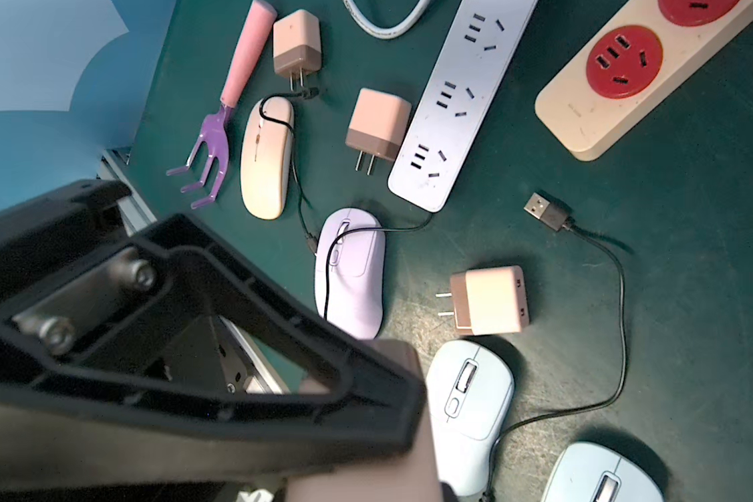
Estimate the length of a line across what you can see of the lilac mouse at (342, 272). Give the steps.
Physical span ≈ 5.9 cm
Endpoints: (315, 272), (383, 274)
Span in the image = √((383 − 315)² + (274 − 272)²) = 68 px
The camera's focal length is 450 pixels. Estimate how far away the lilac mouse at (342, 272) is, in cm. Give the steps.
Depth = focal length × physical span / span in the image = 450 × 5.9 / 68 = 39.0 cm
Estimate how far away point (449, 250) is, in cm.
34.2
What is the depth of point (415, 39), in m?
0.36
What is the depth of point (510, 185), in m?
0.32
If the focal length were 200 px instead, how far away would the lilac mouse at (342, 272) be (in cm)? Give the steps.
Depth = focal length × physical span / span in the image = 200 × 5.9 / 68 = 17.4 cm
